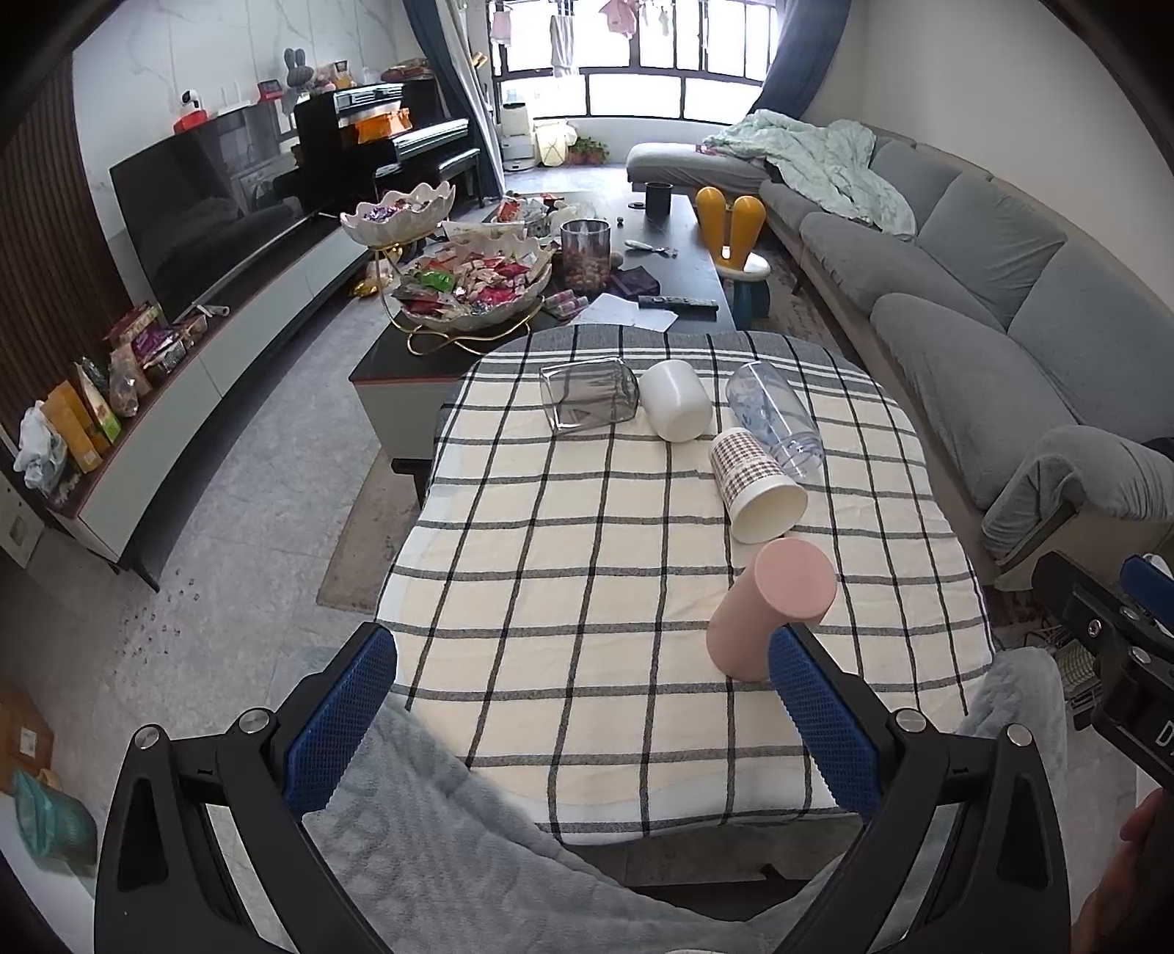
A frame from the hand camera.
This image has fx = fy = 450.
After mirroring the image top-to-bottom, is the snack bowl near x=405, y=227 on the right or left side?
=> Left
Moving straight at a fixed speed, which of the white cup near x=674, y=398 or the pink cup near x=789, y=584 would take the camera fewer seconds to touch?
=> The pink cup
If air were blown at the pink cup near x=789, y=584 from the photo's middle outward, which way would the pink cup near x=789, y=584 be pushed, right or left?
=> Right
To get the snack bowl near x=405, y=227 centred in the shot as soon as possible, should the camera turn right or left?
=> Left
